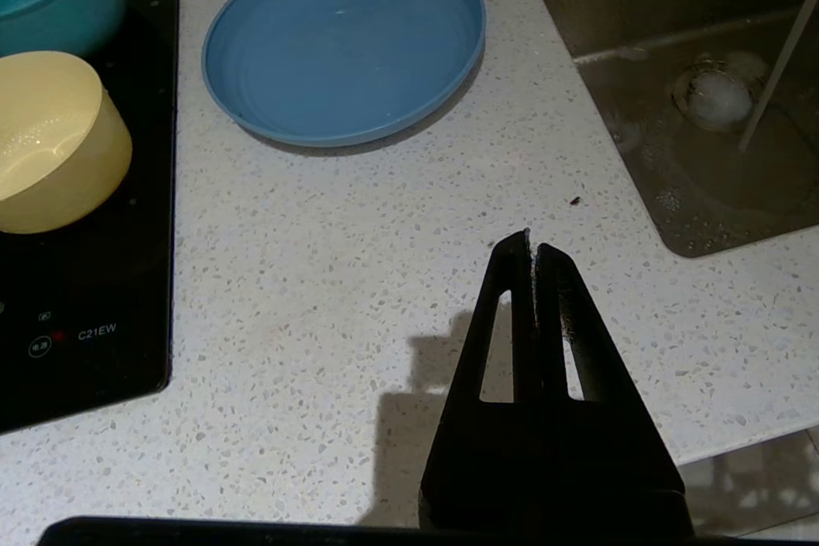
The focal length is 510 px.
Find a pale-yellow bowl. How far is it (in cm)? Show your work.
Pixel: (49, 139)
Opposite edges: (57, 51), (57, 228)
Size in pixels = 228 − 51 = 177 px
Real size ≈ 11.2 cm
Distance from the camera = focal length × real size ÷ size in pixels = 510 × 11.2 ÷ 177 = 32.3 cm
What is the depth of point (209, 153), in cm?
34.1
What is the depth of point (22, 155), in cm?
33.6
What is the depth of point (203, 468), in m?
0.258
